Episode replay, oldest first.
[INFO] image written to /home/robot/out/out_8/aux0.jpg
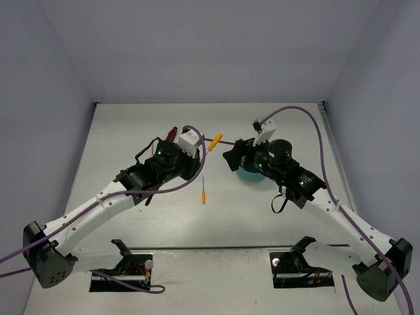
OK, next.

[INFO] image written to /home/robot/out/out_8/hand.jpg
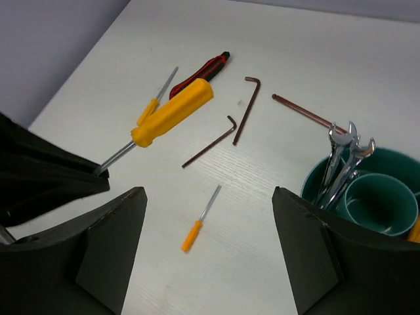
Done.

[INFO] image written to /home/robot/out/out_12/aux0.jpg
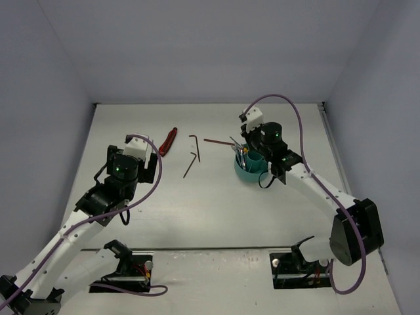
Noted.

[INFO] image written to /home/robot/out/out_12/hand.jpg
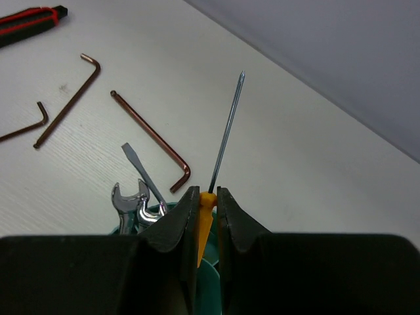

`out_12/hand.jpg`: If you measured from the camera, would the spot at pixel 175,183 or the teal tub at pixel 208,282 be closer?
The teal tub at pixel 208,282, I think.
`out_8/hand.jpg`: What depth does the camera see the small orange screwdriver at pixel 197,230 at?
About 0.40 metres.
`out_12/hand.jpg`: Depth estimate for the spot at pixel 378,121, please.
Roughly 0.46 metres from the viewpoint.
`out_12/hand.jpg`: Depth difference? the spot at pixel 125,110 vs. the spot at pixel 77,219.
It's 0.06 metres deeper.
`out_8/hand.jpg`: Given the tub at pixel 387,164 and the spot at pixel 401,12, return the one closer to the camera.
Should be the tub at pixel 387,164.
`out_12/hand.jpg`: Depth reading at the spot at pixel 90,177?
I'd estimate 0.31 metres.
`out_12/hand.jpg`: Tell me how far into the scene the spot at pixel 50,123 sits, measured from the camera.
Close to 0.32 metres.
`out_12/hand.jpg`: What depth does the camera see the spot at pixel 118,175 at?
Approximately 0.32 metres.
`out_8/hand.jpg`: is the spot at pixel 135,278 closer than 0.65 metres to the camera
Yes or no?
yes
